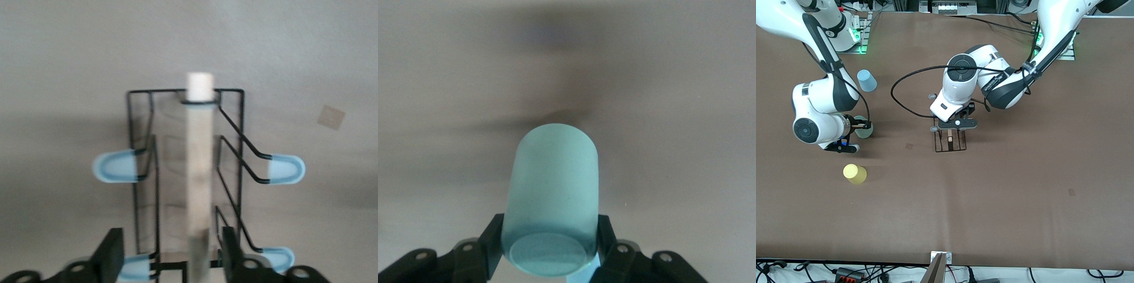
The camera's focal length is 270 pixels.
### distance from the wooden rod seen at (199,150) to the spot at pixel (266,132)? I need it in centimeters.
17.7 cm

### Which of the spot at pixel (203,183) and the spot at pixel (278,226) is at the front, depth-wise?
the spot at pixel (203,183)

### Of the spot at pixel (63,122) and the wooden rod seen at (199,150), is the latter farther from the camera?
no

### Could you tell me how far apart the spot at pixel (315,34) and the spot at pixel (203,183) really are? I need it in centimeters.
23.8 cm

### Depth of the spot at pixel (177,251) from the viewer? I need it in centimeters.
35.4 cm

